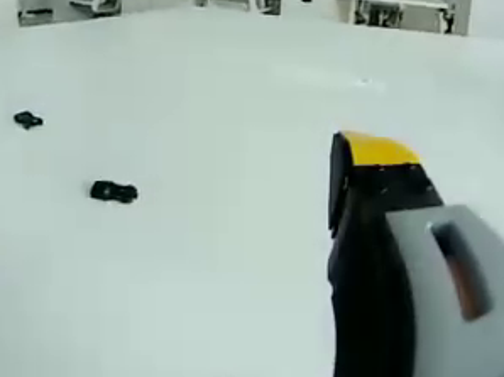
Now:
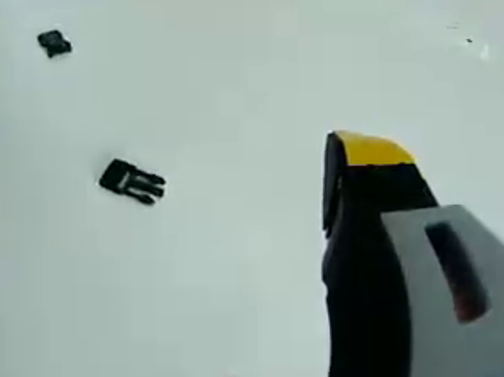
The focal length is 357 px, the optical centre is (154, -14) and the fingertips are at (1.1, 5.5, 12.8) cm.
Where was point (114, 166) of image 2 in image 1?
[97, 184]
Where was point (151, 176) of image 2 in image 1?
[128, 188]
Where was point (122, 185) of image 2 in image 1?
[107, 193]
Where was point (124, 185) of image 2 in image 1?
[108, 193]
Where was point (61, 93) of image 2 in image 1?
[45, 149]
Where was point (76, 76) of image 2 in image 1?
[50, 140]
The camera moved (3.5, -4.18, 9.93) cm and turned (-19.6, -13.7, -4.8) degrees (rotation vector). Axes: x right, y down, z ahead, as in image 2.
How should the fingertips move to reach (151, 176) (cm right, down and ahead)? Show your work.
In image 1: (128, 188)
Lens distortion: large, but it has little effect on this depth
Without the rotation = (128, 188) rotated by (19.6, 13.7, 4.8) degrees = (202, 50)
Parallax in y = 50 - 176 = -126 px
Pixels from centre = 50 - (-14) = 64 px
Depth = (focal length * move down - pixels from centre * move ahead) / parallax = (357 * (-4.18) - 64 * 9.93) / (-126) = (-1492.26 - 635.52) / (-126) = -2127.78 / (-126) = 16.9 cm
Right of the camera ~ -0.2 cm
Down from the camera ~ 10.0 cm
From the fingertips = (right, down, depth) - fingertips = (-0.2, 10.0, 16.9) - (1.1, 5.5, 12.8) = (-1.3, 4.5, 4.1) cm
Is that point where the fingertips would close? no
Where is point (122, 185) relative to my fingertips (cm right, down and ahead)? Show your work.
In image 1: (107, 193)
Lens distortion: large, but it has little effect on this depth
Without the rotation = (107, 193) rotated by (19.6, 13.7, 4.8) degrees = (184, 51)
Parallax in y = 51 - 185 = -134 px
Pixels from centre = 51 - (-14) = 65 px
Depth = (focal length * move down - pixels from centre * move ahead) / parallax = (357 * (-4.18) - 65 * 9.93) / (-134) = (-1492.26 - 645.45) / (-134) = -2137.71 / (-134) = 16.0 cm
Right of the camera ~ -1.6 cm
Down from the camera ~ 10.0 cm
From the fingertips = (right, down, depth) - fingertips = (-1.6, 10.0, 16.0) - (1.1, 5.5, 12.8) = (-2.7, 4.5, 3.2) cm
Is that point where the fingertips would close? no
